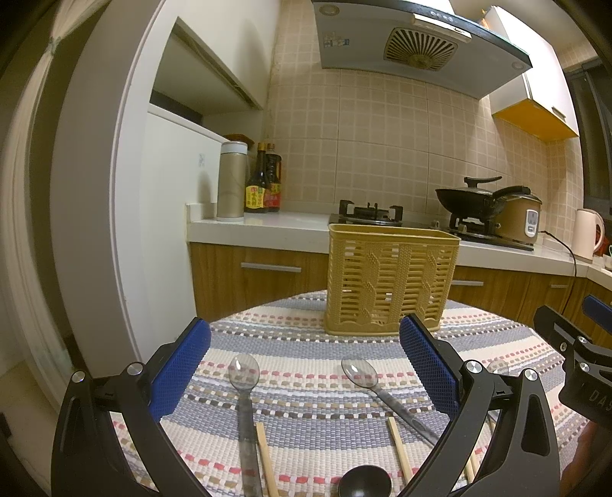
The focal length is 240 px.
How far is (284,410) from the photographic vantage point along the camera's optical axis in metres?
0.185

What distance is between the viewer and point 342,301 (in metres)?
0.301

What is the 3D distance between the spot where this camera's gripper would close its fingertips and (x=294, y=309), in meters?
0.258

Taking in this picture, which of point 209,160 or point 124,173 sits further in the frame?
point 209,160

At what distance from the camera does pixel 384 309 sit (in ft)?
0.976

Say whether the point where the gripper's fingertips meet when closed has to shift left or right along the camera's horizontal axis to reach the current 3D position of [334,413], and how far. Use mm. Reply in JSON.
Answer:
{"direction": "right", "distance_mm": 27}

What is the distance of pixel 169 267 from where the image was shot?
0.469 meters

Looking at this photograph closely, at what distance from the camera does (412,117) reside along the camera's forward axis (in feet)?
3.005

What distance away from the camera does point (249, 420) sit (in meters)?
0.169

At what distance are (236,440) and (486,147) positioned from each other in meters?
1.454

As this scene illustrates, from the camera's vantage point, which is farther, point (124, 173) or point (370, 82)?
point (370, 82)

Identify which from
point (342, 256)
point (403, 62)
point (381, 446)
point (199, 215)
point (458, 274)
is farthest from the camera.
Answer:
point (403, 62)

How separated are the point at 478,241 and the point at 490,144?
2.632 ft

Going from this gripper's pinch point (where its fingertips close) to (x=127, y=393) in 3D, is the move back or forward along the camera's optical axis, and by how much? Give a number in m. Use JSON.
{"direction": "back", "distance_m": 0.082}

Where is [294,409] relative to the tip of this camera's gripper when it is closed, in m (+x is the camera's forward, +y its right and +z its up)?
(0.056, -0.011, -0.112)

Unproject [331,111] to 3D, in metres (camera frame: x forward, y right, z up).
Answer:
(0.960, 0.118, 0.670)

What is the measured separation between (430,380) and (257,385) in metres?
0.194

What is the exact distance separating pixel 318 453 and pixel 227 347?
179 millimetres

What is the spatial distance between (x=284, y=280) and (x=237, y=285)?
0.121 metres

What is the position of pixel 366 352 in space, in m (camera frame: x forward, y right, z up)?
(0.274, 0.077, -0.125)

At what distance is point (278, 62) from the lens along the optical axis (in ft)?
3.005

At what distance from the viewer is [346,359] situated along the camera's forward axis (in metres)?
0.262

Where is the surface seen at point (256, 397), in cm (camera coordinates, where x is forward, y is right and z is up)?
(19.8, -4.9, -14.2)

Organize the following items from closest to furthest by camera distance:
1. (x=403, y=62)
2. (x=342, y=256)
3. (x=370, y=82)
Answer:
(x=342, y=256) → (x=403, y=62) → (x=370, y=82)

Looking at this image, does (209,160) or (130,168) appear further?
(209,160)

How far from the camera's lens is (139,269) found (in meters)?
0.365

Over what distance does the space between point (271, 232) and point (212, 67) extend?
59.5 cm
